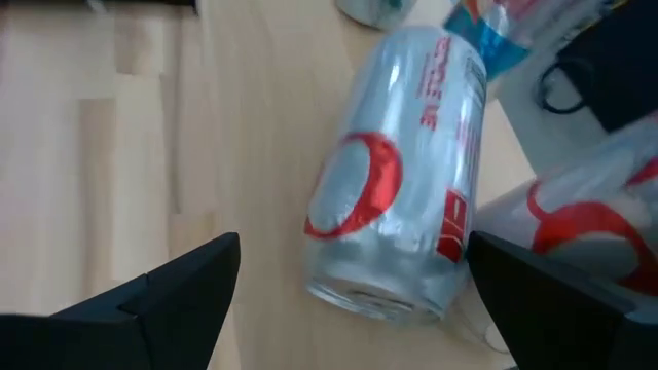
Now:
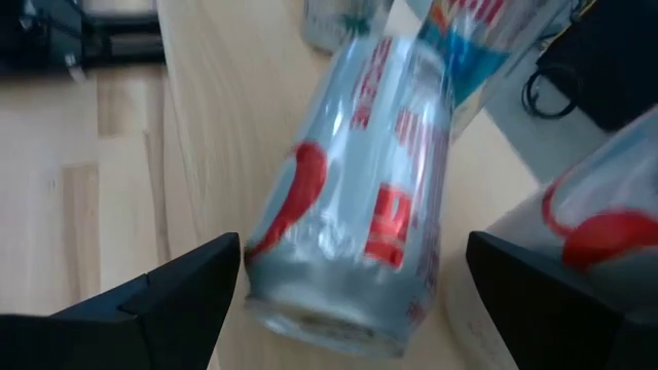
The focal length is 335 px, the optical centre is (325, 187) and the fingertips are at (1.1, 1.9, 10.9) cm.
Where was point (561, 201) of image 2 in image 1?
[546, 194]
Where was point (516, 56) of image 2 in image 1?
[538, 51]
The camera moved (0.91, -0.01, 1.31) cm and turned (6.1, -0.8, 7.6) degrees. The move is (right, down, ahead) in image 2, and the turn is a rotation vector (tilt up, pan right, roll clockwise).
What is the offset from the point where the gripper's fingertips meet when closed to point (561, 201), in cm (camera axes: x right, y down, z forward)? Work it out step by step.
Match in image 1: (546, 194)
Lens distortion: small
Without the rotation = (546, 194) rotated by (-6.1, 0.8, -7.6) degrees = (555, 200)
Shift in x = 555 - 561 = -6 px, too small to triangulate
Depth by eye ≈ 9.2 cm
Right of the camera ≈ 6.6 cm
Down from the camera ≈ 0.4 cm
Offset = (right, down, depth) - fingertips = (6.6, 0.4, 9.2) - (1.1, 1.9, 10.9) = (5.5, -1.5, -1.7) cm
Between the fingers? no
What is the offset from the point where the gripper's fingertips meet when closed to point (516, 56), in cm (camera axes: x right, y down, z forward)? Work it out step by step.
Match in image 1: (538, 51)
Lens distortion: small
Without the rotation = (538, 51) rotated by (-6.1, 0.8, -7.6) degrees = (519, 64)
Shift in y = 64 - 56 = 8 px, too small to triangulate
Depth by eye ≈ 15.8 cm
Right of the camera ≈ 9.2 cm
Down from the camera ≈ -6.3 cm
Offset = (right, down, depth) - fingertips = (9.2, -6.3, 15.8) - (1.1, 1.9, 10.9) = (8.1, -8.2, 4.9) cm
Between the fingers? no
